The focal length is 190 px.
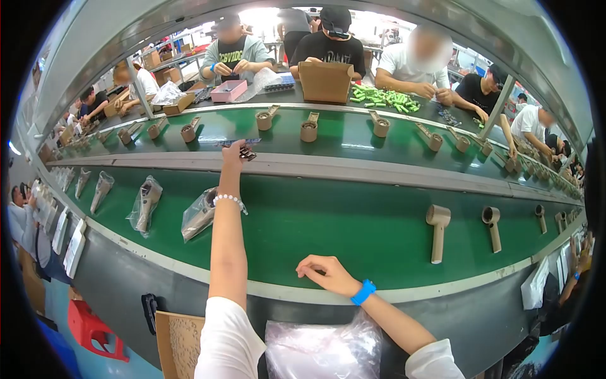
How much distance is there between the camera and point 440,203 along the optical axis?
50.4cm

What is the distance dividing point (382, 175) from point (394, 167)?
5.2cm

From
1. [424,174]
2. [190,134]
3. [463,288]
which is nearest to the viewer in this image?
[463,288]

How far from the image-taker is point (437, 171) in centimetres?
58.0

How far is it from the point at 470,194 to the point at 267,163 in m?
0.746

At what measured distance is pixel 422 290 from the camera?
13.84 inches

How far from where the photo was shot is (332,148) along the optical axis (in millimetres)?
811

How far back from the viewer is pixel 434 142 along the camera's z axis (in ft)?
2.132

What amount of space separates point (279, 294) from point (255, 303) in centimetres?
7.2

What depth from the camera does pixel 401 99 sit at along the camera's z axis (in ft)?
2.862

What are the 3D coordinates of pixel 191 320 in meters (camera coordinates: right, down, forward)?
(-0.264, 0.309, 0.313)

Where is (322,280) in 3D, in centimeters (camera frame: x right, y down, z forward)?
(3.3, 18.0, 34.5)

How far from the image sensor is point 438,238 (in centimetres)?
40.4

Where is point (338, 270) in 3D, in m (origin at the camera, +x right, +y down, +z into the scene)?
(0.065, 0.162, 0.347)

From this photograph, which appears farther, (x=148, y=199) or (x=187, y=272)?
(x=148, y=199)

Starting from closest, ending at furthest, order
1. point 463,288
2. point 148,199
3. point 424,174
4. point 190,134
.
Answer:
point 463,288
point 148,199
point 424,174
point 190,134

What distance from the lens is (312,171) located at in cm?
57.8

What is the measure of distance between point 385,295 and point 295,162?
445 mm

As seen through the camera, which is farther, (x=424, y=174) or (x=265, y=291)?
(x=424, y=174)

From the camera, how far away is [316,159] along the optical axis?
0.588 meters

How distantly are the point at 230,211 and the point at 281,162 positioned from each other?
0.282 m

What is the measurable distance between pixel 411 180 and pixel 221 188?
55.7cm

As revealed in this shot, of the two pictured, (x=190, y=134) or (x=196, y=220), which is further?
(x=190, y=134)
